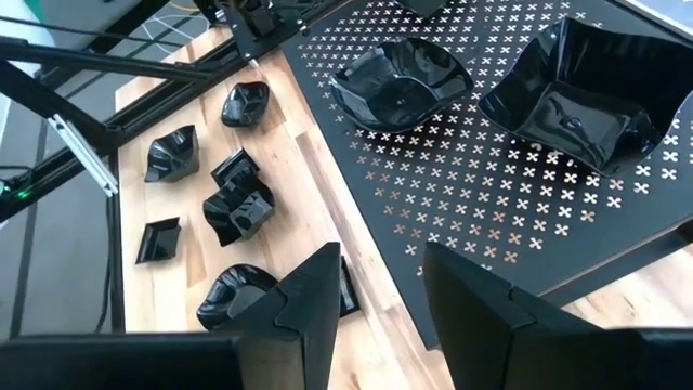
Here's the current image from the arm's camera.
From the lens, pixel (410, 75) is about 9.9 inches away.
Between pixel (318, 208) and pixel (82, 315), the lens is nearest to pixel (318, 208).
With pixel (587, 210) set to zero depth, pixel (193, 64) sits at 16.9 inches.
Pixel (450, 138) sits 9.7 inches from the camera.
The estimated depth of pixel (426, 364) from the camera is 12.8 inches.
